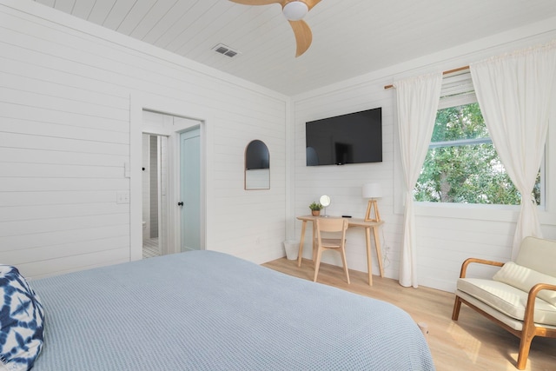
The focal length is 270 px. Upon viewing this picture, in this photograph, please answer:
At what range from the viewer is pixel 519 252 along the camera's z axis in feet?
7.55

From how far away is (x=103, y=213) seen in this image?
8.22ft

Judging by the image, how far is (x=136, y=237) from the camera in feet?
8.86

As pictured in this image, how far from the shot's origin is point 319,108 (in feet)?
13.6

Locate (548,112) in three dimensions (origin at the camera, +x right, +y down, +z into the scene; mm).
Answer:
(2427, -654, 2387)

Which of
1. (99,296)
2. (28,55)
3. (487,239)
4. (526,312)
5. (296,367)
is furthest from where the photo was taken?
(487,239)

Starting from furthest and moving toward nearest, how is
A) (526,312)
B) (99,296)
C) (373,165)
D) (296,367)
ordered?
(373,165) > (526,312) > (99,296) > (296,367)

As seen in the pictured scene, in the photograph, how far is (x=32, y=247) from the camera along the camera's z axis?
7.10 ft

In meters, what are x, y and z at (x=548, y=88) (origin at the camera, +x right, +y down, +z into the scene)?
(2.41, -0.87, 2.37)

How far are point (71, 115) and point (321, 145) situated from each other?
2997 millimetres

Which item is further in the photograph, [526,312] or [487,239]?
[487,239]

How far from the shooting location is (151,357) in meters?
0.84

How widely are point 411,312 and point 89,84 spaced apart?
12.0 ft

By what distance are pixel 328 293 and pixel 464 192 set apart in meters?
2.53

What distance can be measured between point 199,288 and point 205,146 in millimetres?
2293

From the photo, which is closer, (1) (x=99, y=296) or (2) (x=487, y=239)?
(1) (x=99, y=296)

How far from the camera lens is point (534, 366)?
177cm

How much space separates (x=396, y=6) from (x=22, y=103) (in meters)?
3.17

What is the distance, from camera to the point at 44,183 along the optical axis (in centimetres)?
221

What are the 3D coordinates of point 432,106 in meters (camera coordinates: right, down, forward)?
(1.74, -0.89, 3.00)

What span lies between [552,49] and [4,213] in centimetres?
475

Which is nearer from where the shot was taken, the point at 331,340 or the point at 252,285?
the point at 331,340

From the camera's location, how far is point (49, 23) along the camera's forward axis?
224cm
